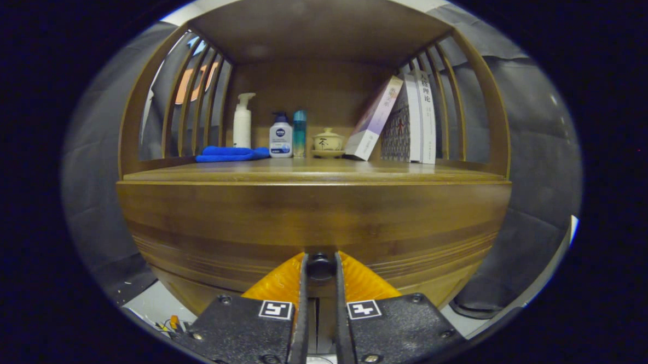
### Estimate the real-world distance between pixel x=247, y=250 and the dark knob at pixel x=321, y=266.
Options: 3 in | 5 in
3 in

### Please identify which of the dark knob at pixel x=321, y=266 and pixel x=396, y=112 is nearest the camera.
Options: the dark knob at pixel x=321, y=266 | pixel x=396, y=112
the dark knob at pixel x=321, y=266

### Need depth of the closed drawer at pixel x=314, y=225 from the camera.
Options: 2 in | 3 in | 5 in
5 in

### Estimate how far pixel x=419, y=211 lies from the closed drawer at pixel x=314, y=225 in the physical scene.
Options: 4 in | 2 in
4 in

